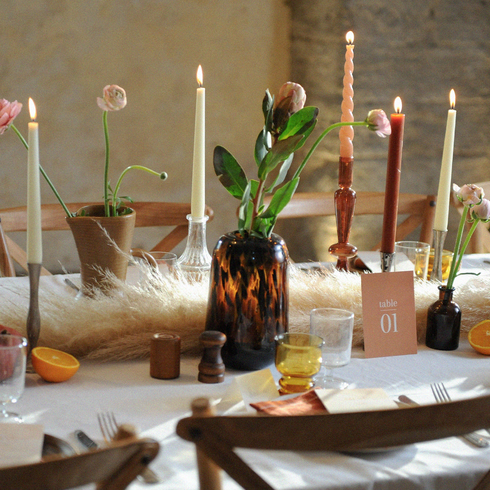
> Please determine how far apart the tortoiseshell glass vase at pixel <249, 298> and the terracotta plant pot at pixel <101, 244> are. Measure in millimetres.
306
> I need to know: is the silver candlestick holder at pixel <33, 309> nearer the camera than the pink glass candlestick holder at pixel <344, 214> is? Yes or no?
Yes
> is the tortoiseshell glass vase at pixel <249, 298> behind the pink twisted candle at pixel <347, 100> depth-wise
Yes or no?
No
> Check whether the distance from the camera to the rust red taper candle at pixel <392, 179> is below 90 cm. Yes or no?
No
